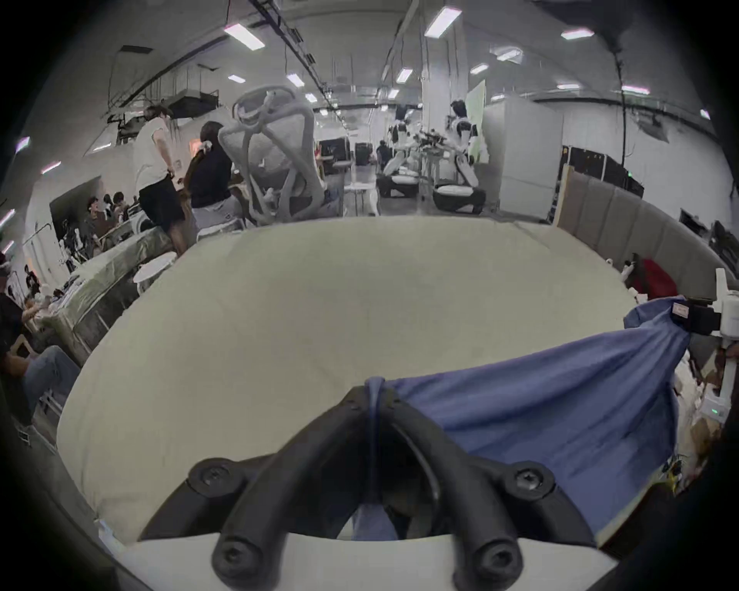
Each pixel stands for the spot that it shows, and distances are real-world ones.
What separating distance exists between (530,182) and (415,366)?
133.68 inches

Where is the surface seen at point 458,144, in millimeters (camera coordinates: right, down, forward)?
(1079, -1855, 2133)

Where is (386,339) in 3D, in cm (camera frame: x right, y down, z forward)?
(2.7, 7.3, 36.4)

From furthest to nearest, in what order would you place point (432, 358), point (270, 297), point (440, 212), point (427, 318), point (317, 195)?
point (440, 212) → point (317, 195) → point (270, 297) → point (427, 318) → point (432, 358)

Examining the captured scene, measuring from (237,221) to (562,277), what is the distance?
1734mm

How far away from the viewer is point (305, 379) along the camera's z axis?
30.2cm

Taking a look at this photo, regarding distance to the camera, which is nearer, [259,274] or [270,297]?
[270,297]

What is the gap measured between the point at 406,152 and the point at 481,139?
1239 mm

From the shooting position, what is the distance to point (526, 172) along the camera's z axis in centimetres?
220.8

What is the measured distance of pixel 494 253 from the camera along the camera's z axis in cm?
62.2

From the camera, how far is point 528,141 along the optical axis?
1.920 meters

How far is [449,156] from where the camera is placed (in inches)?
98.19

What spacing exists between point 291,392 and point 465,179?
3161mm

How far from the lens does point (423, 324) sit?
38.7 cm

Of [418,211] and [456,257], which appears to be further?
[418,211]

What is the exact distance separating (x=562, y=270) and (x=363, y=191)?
178.1 centimetres

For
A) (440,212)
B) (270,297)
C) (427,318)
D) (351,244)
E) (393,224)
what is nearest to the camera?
(427,318)

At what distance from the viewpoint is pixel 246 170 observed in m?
0.887

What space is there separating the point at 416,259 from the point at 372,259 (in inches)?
4.81

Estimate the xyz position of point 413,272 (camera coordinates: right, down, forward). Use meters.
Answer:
(0.109, -0.060, 0.537)

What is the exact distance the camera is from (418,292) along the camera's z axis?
0.465m

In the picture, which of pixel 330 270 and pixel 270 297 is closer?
pixel 270 297

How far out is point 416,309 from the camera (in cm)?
42.2
